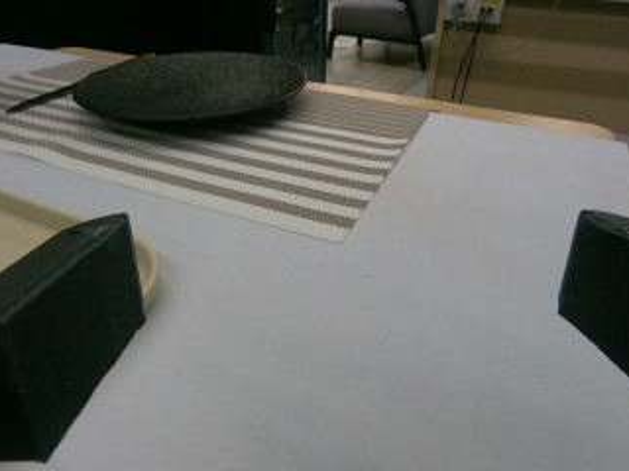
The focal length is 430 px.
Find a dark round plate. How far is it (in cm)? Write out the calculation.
Location: (168, 89)
Edge pixels: (75, 99), (304, 74)
Apparent span = √((304 - 75)² + (99 - 74)²) = 230 px
Real span ≈ 20.1 cm
Distance from the camera = focal length · real span / apparent span = 430 · 20.1 / 230 = 37.6 cm
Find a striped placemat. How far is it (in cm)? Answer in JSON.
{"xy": [284, 167], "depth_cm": 30.2}
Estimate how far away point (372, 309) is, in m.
0.19
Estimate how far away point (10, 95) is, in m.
0.43
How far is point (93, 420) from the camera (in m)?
0.15
